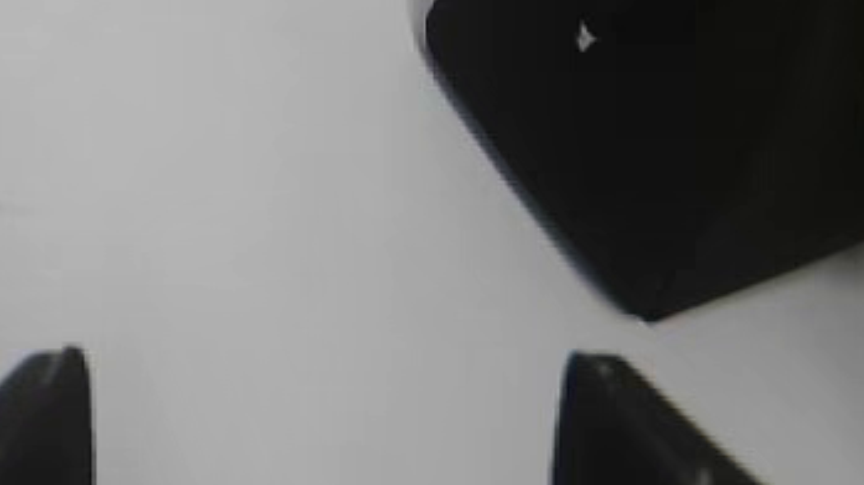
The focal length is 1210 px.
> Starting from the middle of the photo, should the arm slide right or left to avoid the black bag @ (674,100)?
left
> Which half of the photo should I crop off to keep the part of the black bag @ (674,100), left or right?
left
